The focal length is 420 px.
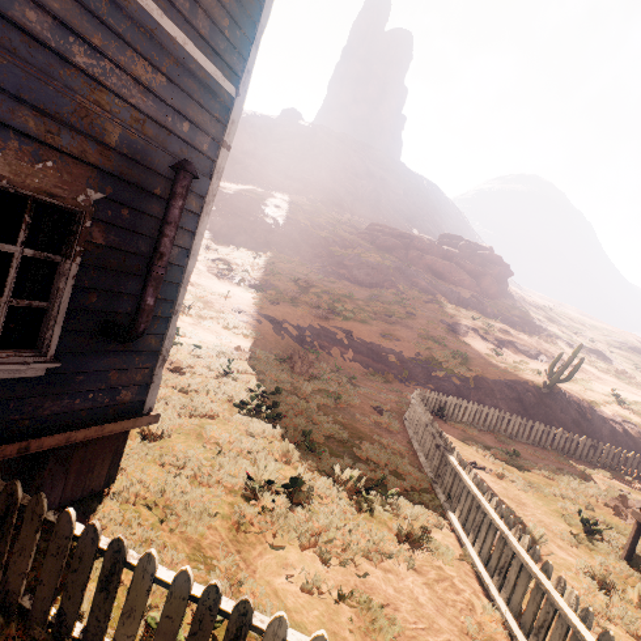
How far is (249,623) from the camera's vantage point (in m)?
2.80

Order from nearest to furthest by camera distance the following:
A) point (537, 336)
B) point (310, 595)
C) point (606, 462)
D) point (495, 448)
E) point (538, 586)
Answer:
point (310, 595), point (538, 586), point (495, 448), point (606, 462), point (537, 336)

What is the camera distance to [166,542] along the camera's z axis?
4.67 m

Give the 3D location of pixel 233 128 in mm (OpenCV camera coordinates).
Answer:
(-1050, -2299, 4967)

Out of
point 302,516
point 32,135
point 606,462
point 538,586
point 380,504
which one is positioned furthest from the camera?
point 606,462

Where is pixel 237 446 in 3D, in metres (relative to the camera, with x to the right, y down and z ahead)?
(-1.52, 2.29, 7.54)

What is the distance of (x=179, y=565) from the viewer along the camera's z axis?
4.35m

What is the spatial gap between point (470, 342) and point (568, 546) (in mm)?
20606

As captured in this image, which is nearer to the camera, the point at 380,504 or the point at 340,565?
the point at 340,565

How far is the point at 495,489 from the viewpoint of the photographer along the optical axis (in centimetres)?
1015

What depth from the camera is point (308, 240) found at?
4312 cm

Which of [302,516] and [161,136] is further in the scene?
[302,516]

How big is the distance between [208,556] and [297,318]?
18971 mm

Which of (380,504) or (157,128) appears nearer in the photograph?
(157,128)

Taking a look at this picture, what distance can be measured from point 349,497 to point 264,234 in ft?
122

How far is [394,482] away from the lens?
831 centimetres

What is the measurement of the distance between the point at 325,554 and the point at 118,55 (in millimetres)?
5784

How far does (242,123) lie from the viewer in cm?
6292

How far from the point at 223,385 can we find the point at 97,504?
19.9 ft

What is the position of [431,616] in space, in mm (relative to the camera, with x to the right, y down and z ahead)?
(1257, 3396, 4883)

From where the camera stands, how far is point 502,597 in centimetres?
549

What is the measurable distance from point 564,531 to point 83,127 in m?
10.7

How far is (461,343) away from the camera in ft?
86.5
